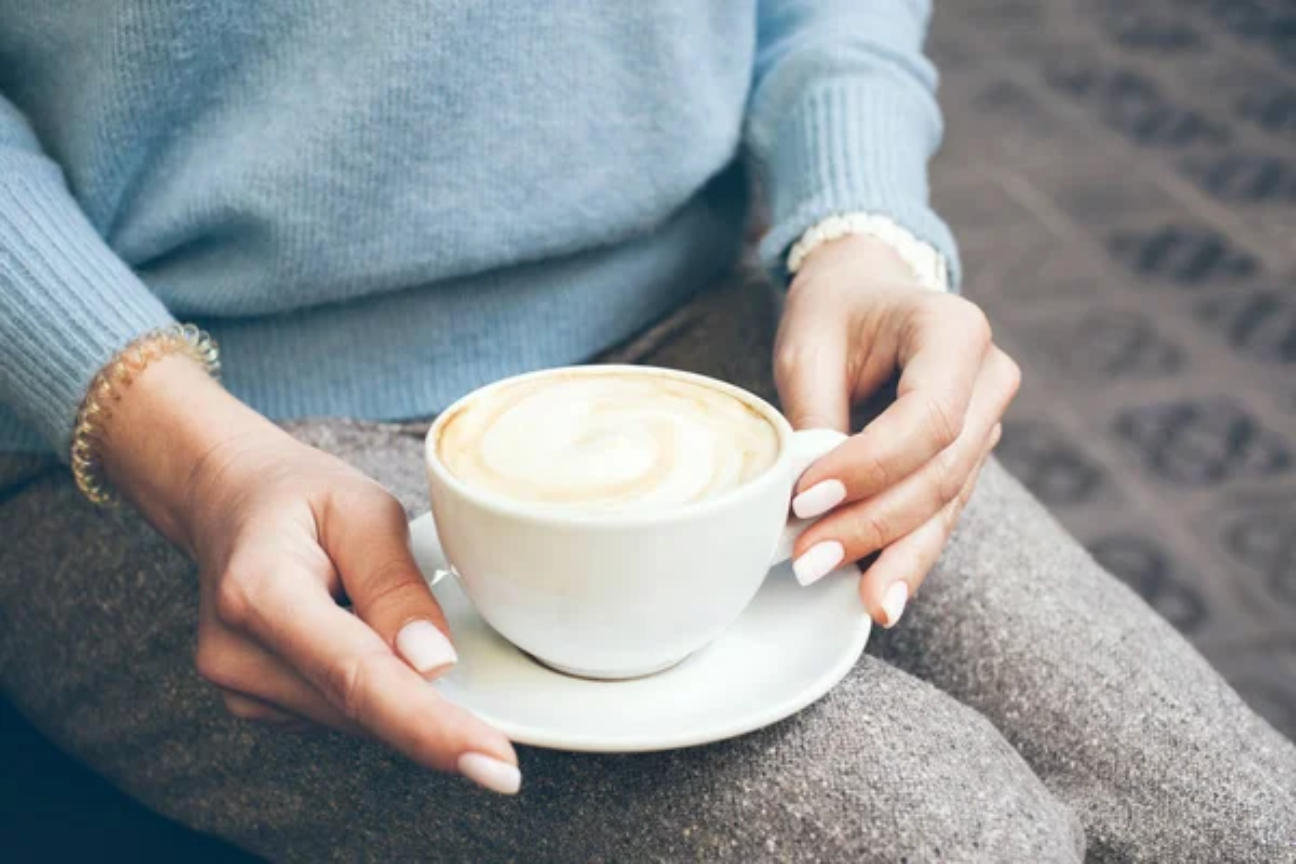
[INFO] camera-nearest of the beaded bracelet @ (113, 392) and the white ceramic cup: the white ceramic cup
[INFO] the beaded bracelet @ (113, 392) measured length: 7.0cm
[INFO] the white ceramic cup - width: 10.5cm
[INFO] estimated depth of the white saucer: 66.1cm
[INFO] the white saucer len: 13.3cm
